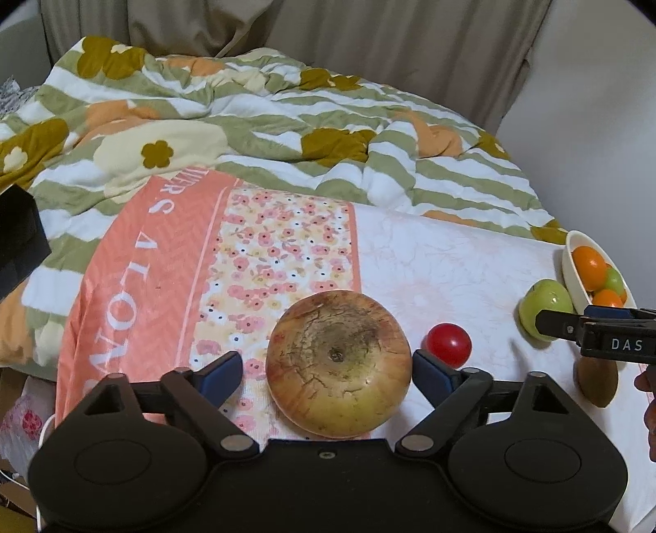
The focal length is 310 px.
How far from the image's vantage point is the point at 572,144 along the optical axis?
0.750 metres

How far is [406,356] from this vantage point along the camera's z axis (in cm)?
13.6

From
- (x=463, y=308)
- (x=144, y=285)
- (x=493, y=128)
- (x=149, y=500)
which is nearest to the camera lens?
(x=149, y=500)

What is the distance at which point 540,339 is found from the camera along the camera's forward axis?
0.223 m

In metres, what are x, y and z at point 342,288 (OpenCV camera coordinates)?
(0.010, 0.002, 0.219)

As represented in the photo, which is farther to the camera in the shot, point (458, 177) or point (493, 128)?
point (493, 128)

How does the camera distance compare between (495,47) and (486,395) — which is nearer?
(486,395)

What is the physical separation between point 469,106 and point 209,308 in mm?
1564

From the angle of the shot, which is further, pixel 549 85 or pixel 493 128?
pixel 493 128

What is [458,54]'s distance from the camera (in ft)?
3.238

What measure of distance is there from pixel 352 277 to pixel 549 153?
1.171 m

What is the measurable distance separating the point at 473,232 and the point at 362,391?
253mm

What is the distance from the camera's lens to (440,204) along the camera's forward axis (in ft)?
2.086

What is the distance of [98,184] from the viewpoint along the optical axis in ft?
1.454

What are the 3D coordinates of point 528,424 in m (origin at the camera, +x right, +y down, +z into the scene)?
(0.051, 0.035, 0.059)

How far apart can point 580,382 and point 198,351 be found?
337 millimetres

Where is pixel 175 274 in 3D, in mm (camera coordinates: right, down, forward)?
(-103, -8, 189)

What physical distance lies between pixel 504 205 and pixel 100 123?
41.23 inches

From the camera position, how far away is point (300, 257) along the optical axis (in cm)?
22.6

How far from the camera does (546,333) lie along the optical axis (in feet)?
0.616

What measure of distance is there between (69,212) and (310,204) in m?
0.496

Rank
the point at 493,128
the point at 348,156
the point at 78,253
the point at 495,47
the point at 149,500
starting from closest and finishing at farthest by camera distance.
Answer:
the point at 149,500 < the point at 78,253 < the point at 348,156 < the point at 495,47 < the point at 493,128

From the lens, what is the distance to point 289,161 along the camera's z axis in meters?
0.601
